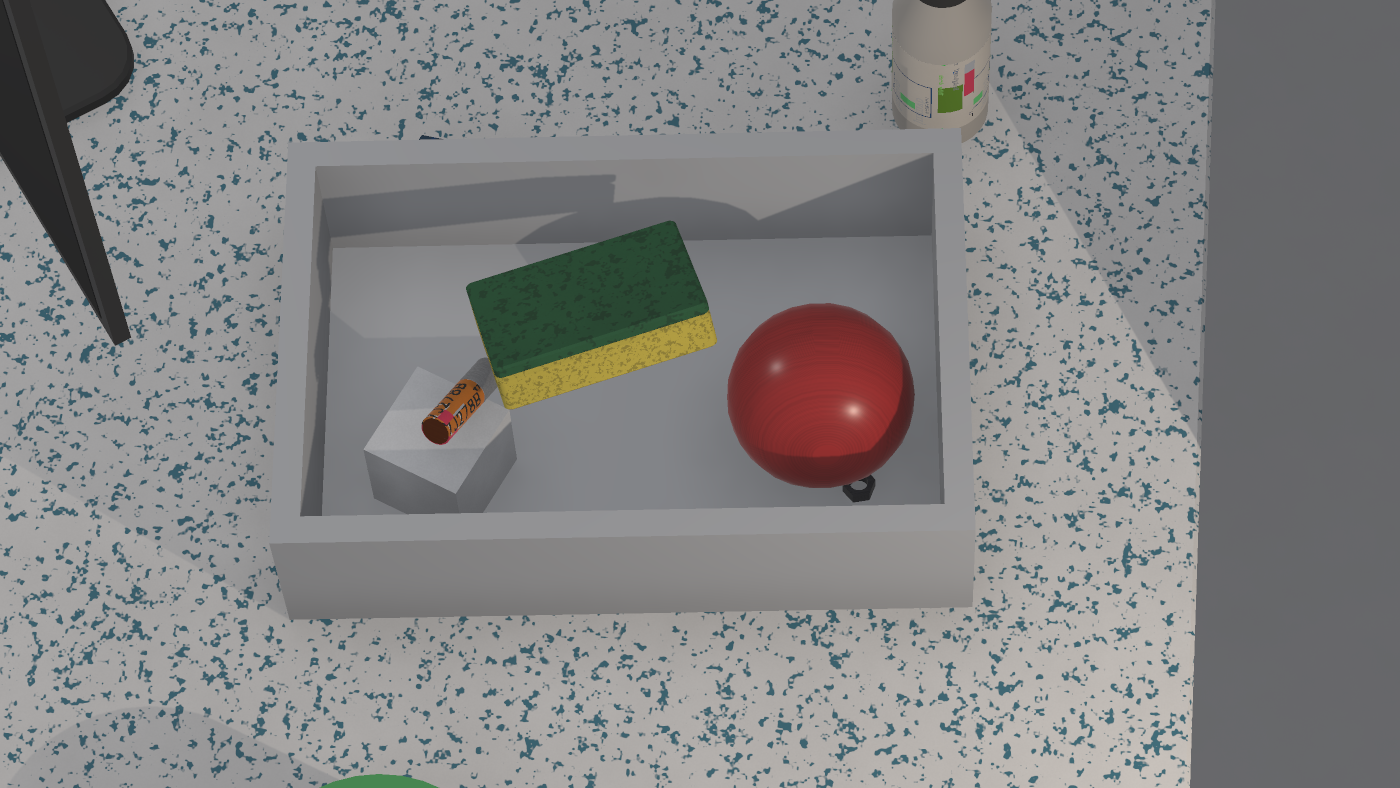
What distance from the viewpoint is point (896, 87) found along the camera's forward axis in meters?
2.060

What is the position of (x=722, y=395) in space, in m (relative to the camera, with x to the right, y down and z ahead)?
(0.010, 0.001, 2.020)

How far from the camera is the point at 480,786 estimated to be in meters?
1.936

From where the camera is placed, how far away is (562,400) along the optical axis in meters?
2.022

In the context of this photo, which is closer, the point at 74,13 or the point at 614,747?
the point at 614,747

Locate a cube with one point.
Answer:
(433,467)

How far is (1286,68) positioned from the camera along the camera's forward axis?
2988 mm

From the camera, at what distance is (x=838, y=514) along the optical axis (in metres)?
1.909

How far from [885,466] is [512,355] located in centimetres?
18.3

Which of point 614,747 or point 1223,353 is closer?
point 614,747

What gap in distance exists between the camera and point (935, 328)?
2.017 m

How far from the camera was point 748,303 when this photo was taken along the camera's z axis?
204.2 centimetres

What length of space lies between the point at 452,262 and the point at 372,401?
79mm

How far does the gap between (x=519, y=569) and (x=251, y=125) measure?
0.959ft

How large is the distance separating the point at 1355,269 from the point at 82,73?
1.080 metres

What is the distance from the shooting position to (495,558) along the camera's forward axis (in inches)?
75.78

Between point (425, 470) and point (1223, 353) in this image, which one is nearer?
point (425, 470)

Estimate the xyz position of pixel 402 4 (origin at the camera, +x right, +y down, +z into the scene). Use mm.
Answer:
(-141, -185, 2130)

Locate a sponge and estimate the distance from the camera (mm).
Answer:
(591, 314), 1943 mm
